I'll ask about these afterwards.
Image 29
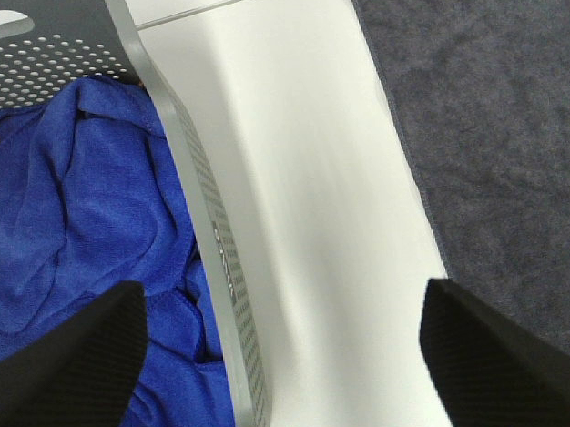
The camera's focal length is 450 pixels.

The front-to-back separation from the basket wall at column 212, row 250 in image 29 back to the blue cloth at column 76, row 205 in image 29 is 9.3 cm.
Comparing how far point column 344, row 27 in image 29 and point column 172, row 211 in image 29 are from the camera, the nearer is point column 172, row 211 in image 29.
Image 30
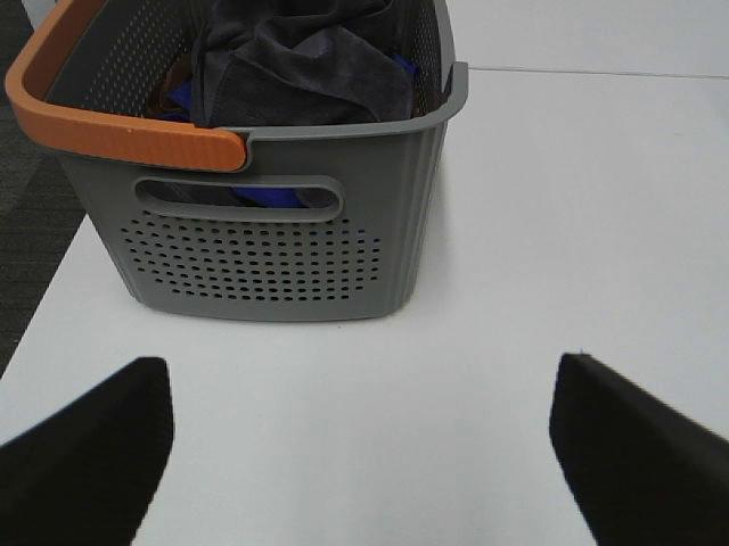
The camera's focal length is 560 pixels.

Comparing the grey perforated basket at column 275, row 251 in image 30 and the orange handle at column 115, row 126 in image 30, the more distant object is the grey perforated basket.
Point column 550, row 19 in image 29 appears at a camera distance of 41.0 cm.
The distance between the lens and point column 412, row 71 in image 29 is 41.2 cm.
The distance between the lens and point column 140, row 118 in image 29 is 34.0 cm.
